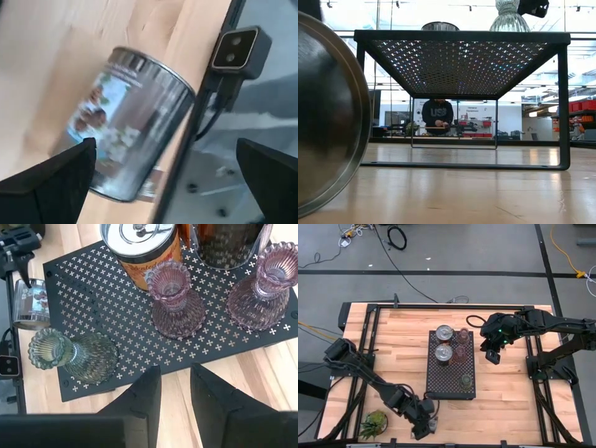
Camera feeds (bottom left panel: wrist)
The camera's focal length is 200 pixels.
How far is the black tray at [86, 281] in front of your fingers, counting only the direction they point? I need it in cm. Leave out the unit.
21.0
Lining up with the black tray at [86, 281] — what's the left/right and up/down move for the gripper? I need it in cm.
11.7 to the left, 2.9 up
